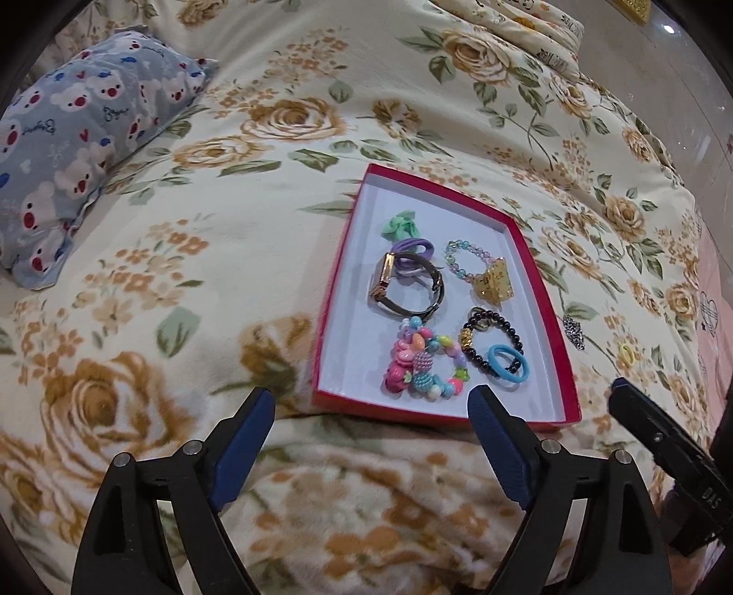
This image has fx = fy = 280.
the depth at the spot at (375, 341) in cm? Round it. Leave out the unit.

20

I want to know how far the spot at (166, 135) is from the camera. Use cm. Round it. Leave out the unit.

34

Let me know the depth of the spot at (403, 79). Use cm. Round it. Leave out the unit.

40

